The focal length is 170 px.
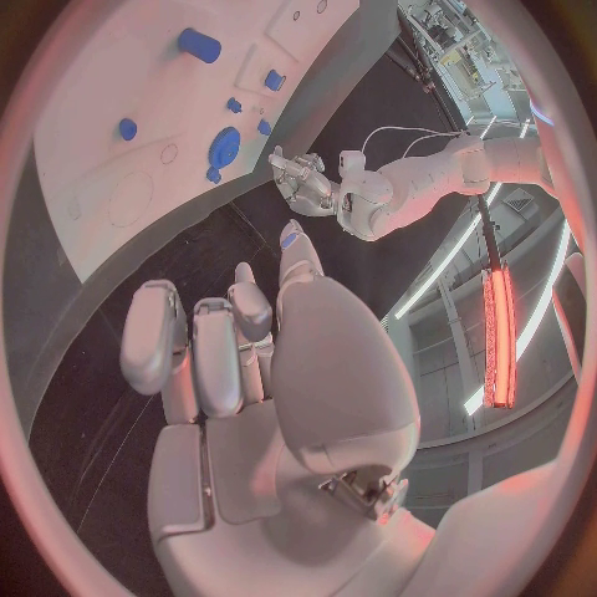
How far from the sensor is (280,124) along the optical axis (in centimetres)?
31.1

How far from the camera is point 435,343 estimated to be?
2.153 metres

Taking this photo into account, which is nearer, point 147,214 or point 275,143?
point 147,214

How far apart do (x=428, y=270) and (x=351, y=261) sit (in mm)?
2171

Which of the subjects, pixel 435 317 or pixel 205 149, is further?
pixel 435 317

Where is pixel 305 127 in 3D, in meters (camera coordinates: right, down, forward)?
(0.040, -0.437, 0.429)

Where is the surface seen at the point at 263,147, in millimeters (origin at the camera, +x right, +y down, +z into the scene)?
(-70, -285, 332)

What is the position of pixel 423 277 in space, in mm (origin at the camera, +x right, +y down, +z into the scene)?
(2139, -269, 2249)

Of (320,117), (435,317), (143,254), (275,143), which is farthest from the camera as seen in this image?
(435,317)

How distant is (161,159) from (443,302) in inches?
134.44

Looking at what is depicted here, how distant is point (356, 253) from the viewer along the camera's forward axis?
1.084 m

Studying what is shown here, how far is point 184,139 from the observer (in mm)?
145

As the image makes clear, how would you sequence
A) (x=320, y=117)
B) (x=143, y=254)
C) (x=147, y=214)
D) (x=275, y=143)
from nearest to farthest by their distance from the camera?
(x=147, y=214) < (x=143, y=254) < (x=275, y=143) < (x=320, y=117)

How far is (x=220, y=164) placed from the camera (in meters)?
0.226

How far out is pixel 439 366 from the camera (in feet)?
6.697

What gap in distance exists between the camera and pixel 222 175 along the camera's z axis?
281 millimetres

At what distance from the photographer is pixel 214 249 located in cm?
82.8

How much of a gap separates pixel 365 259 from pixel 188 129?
1144 millimetres

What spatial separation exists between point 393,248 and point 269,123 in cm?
106.3

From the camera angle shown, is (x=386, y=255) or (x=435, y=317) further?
(x=435, y=317)

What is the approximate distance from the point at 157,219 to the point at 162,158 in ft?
0.289

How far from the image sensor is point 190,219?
0.947ft

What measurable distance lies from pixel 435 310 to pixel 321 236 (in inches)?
102.47
